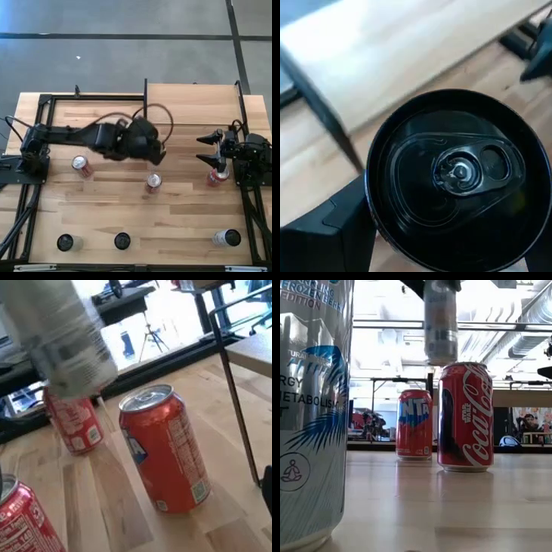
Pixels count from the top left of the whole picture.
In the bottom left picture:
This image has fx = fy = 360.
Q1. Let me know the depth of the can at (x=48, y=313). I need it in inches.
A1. 9.6

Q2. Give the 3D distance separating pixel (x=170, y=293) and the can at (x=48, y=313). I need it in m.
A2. 3.307

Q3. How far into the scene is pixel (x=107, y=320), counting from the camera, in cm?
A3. 115.1

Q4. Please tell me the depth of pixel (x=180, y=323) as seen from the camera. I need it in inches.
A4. 136.6

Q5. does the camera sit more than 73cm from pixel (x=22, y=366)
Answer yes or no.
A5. yes

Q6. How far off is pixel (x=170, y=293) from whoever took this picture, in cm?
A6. 335.1

